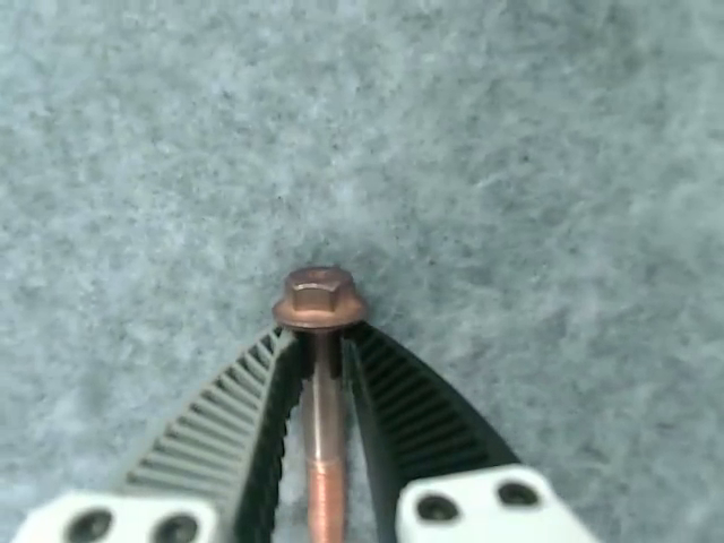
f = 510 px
**Question:** Using depth, how far is the copper-coloured bolt at (325, 420) from the spot at pixel (666, 407), in mm? Number only.
**Answer:** 84

**Question:** Using depth, how far is the spot at pixel (531, 527) from the spot at pixel (375, 385), in mm? Number only.
**Answer:** 41

**Question:** Using depth, how far is the spot at pixel (503, 306) from the spot at pixel (587, 69), in mm? Number only.
**Answer:** 54

